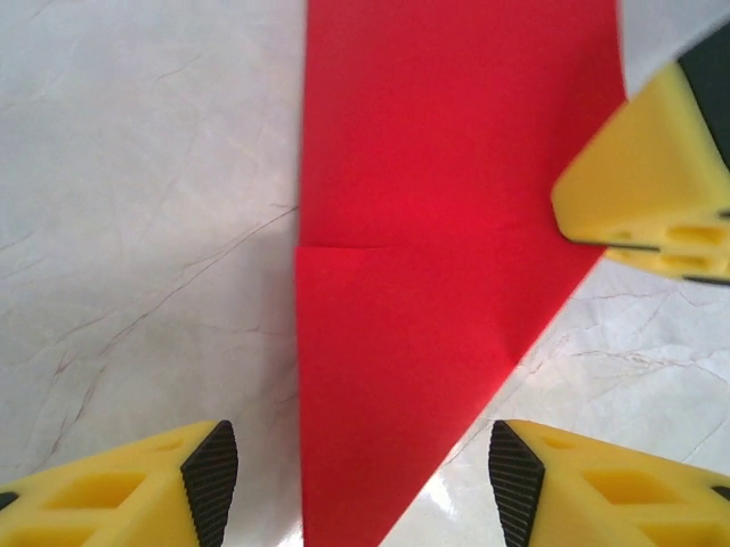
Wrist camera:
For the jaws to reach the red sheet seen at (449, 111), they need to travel thirty-two millimetres to the right, fifty-five millimetres up and ninety-nine millimetres forward.
